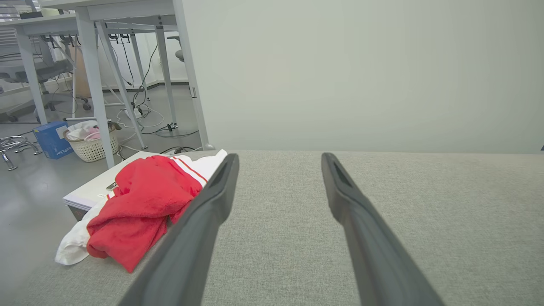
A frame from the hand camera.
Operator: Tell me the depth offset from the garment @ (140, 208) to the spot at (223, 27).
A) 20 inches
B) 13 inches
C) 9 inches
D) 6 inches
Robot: B
